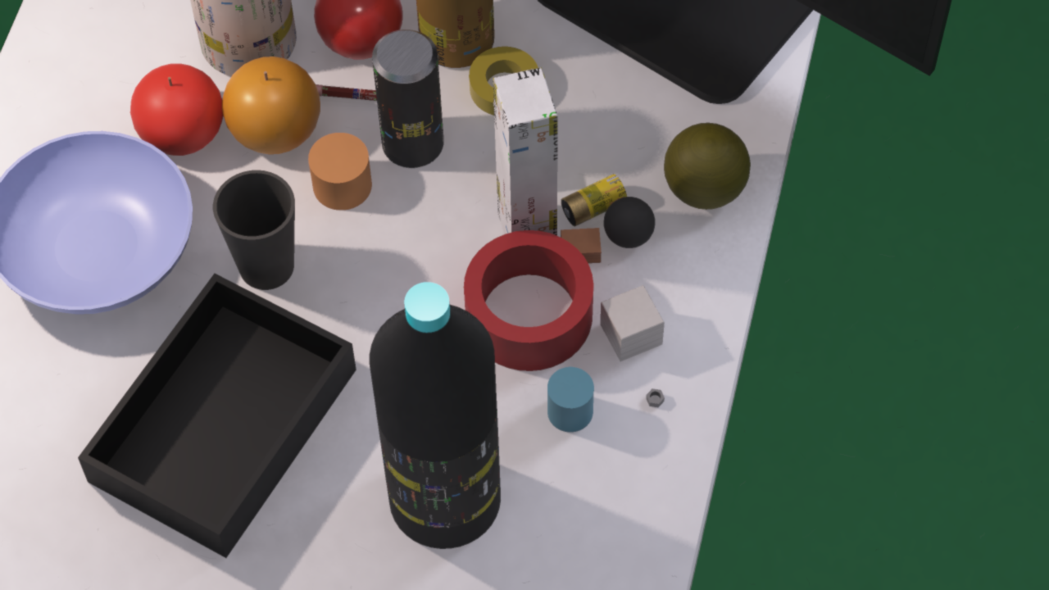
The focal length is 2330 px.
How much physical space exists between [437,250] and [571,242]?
11.3cm

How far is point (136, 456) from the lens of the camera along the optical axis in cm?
185.1

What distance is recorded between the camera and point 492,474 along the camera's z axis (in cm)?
175.3

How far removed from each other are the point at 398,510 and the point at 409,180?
326mm

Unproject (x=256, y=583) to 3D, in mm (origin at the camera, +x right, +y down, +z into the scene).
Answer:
(-206, 222, 1799)

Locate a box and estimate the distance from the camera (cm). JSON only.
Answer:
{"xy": [525, 152], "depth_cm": 180.5}

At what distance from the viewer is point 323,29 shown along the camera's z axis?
200.3 cm

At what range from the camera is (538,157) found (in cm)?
181.6

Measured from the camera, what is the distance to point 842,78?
311.4 centimetres

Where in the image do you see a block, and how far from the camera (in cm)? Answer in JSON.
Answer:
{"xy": [585, 242], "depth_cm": 192.8}

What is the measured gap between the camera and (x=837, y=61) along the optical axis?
3.128 meters

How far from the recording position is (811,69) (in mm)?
3122

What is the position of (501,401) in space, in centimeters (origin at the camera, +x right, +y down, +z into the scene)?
(-1.9, 8.5, 187.5)

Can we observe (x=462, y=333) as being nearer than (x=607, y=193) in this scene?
Yes

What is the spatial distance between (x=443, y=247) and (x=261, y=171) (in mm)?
173

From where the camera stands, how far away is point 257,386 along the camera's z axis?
1.881m

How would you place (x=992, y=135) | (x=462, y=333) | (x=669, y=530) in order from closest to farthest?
(x=462, y=333), (x=669, y=530), (x=992, y=135)

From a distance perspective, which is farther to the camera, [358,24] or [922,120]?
[922,120]

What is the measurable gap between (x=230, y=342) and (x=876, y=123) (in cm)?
139.6
